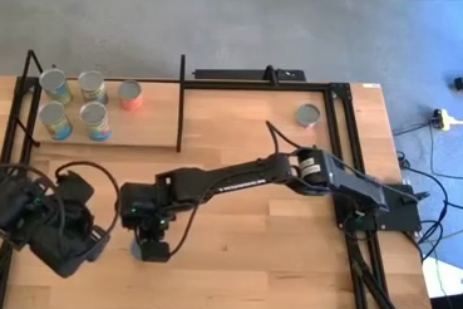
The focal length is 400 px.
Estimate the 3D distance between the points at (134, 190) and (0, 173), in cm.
28.2
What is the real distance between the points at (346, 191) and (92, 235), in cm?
53.0
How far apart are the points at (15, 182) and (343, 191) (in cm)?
64.1
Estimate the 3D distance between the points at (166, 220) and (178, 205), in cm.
11.0
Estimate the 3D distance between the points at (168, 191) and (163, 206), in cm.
4.8
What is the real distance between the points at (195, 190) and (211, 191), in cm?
3.2
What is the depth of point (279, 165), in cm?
71.8
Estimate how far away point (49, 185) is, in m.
0.717
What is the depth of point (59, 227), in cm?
58.3
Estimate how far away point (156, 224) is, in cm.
87.1
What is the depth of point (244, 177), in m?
0.736
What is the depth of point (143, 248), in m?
0.855
